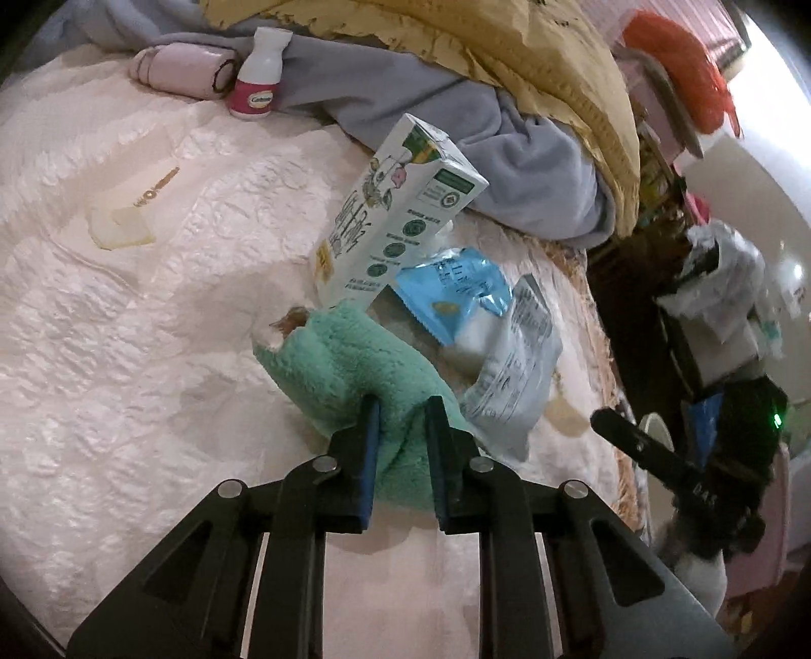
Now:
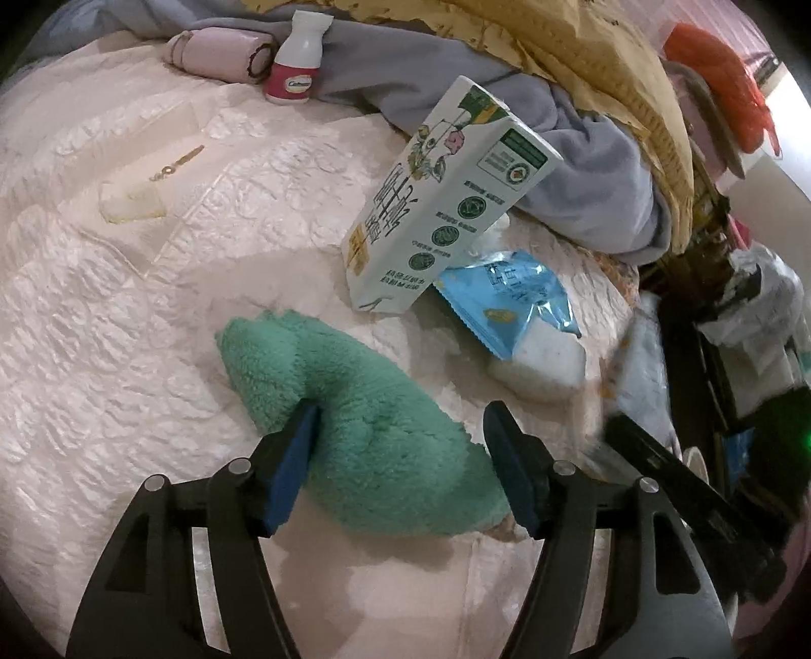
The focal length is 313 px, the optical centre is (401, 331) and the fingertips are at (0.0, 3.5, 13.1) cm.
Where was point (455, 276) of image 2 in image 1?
[409, 275]
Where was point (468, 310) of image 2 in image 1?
[418, 305]
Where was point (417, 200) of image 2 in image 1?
[370, 224]
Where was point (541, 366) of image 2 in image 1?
[481, 349]
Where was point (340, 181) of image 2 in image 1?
[304, 196]
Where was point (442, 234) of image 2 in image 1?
[392, 249]
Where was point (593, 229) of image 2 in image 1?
[537, 220]
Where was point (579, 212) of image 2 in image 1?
[523, 207]
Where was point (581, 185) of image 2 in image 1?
[522, 184]
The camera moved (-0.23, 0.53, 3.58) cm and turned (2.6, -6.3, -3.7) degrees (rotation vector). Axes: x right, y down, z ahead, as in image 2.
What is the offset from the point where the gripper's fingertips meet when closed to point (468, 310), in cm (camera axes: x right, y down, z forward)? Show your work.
In image 1: (418, 305)
Lens distortion: too large to triangulate
Depth ≈ 16.9 cm
Right of the camera = (x − centre x) × depth / focal length = (468 − 401) × 16.9 / 313 = 3.6 cm
Down from the camera = (y − centre y) × depth / focal length = (310 − 331) × 16.9 / 313 = -1.1 cm
From the fingertips = (right, down, depth) − fingertips = (3.6, -1.1, 16.9) − (0.0, 3.5, 13.1) = (3.6, -4.6, 3.8) cm
Would the fingertips close on that exact spot? no
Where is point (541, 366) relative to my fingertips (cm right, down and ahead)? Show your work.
In image 1: (481, 349)
Lens distortion: too large to triangulate
Depth ≈ 15.7 cm
Right of the camera ≈ 7.6 cm
Down from the camera ≈ 1.9 cm
From the fingertips = (right, down, depth) − fingertips = (7.6, 1.9, 15.7) − (0.0, 3.5, 13.1) = (7.6, -1.6, 2.6) cm
Would the fingertips close on that exact spot? no
